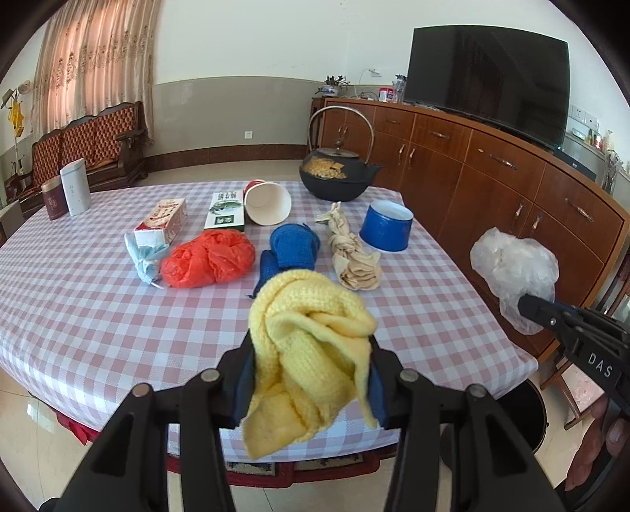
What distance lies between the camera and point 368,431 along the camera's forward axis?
0.504ft

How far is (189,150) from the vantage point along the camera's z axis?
83.01 inches

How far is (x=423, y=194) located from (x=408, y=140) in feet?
1.073

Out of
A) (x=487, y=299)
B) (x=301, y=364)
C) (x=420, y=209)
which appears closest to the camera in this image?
(x=301, y=364)

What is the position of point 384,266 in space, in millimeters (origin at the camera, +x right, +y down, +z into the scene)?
(102, -4, 310)

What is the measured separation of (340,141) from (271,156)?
2350 millimetres

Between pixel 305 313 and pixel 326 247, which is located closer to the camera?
pixel 305 313

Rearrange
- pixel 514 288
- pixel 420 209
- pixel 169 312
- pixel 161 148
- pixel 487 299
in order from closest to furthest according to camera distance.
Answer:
pixel 514 288, pixel 169 312, pixel 487 299, pixel 420 209, pixel 161 148

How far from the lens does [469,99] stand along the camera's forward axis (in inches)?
34.28

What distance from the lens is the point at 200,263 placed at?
0.223 meters

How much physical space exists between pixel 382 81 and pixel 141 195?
220.0cm

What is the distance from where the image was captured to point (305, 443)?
0.149m

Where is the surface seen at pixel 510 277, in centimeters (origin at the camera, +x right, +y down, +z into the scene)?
(15.0, 0.6, 13.3)

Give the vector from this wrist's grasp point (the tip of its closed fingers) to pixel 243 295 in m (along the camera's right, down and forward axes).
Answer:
(-0.068, -0.006, 0.117)

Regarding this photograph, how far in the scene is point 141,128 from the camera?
1663mm

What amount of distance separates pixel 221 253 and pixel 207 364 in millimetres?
109

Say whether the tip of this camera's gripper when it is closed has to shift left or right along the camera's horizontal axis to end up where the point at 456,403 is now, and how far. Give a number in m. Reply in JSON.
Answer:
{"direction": "right", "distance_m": 0.051}

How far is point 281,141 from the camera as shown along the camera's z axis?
2.422 m

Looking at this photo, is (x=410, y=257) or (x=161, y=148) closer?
(x=410, y=257)

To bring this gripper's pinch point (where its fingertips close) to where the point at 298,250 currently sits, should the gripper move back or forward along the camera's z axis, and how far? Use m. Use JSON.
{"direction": "forward", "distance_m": 0.114}

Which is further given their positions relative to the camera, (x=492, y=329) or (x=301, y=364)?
(x=492, y=329)

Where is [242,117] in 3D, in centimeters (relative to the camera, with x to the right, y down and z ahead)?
(-69.1, -158.2, 210.4)

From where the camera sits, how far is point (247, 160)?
7.952ft

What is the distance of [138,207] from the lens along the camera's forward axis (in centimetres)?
40.3

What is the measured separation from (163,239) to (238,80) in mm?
2479

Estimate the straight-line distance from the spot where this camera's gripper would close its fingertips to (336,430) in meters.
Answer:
0.091

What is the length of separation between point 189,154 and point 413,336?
2677 millimetres
